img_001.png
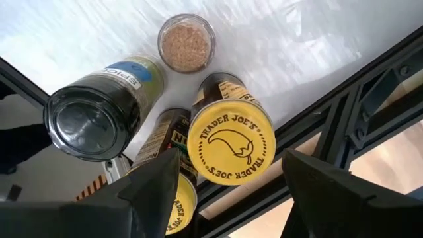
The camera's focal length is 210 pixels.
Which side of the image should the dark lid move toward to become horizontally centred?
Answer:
right
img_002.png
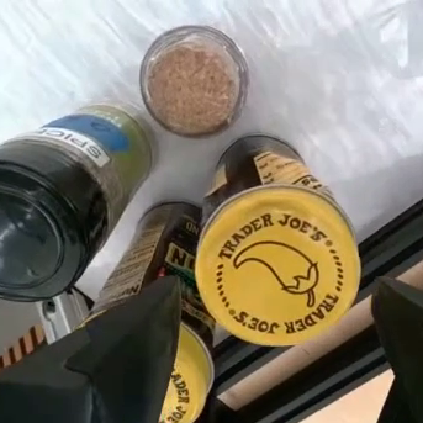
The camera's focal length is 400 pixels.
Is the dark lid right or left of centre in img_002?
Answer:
left
